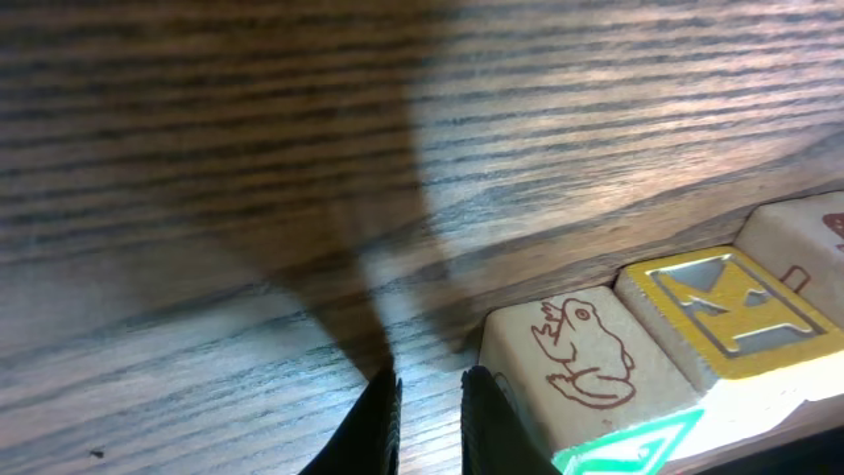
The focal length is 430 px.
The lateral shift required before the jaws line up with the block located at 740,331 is 6.0 cm to the right.
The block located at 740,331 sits 7.9 cm from the camera.
